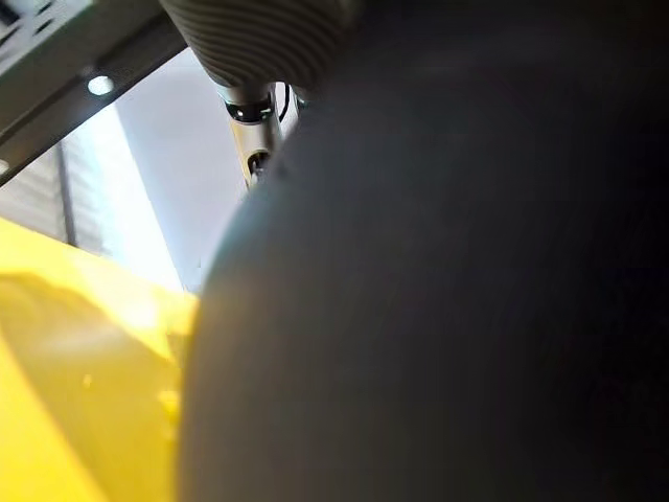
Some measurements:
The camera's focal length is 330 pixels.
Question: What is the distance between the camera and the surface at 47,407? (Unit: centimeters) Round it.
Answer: The distance between the lens and the surface at 47,407 is 11 cm.

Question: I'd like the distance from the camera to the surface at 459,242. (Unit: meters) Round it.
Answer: Along the camera's viewing axis, the surface at 459,242 is 0.06 m out.

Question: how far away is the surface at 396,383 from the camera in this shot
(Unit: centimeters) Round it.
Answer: Relative to the camera, the surface at 396,383 sits at a depth of 6 cm.

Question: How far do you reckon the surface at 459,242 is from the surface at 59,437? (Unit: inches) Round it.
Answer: A straight line from the surface at 459,242 to the surface at 59,437 would be 5 in long.

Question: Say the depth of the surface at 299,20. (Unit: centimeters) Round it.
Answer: Looking through the camera, the surface at 299,20 is about 7 cm away.

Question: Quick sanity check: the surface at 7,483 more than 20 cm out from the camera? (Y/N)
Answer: N.

